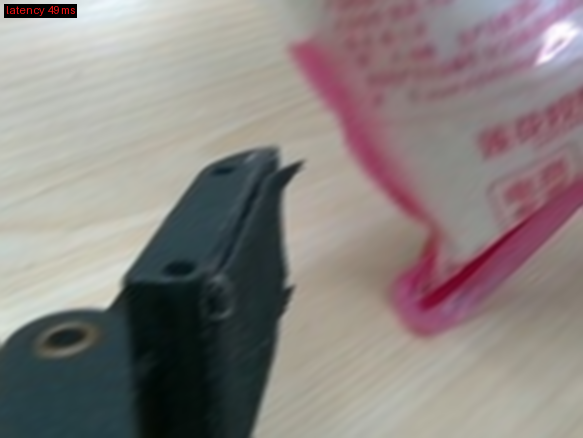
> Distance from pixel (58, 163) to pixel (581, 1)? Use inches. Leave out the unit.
6.8
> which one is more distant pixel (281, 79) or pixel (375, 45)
pixel (281, 79)
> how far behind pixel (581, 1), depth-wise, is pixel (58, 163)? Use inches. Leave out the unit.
3.9
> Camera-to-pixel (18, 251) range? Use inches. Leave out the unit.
8.6
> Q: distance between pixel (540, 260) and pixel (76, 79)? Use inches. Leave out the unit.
7.4
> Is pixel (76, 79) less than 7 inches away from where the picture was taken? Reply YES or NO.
NO
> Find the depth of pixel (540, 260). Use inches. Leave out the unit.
8.8
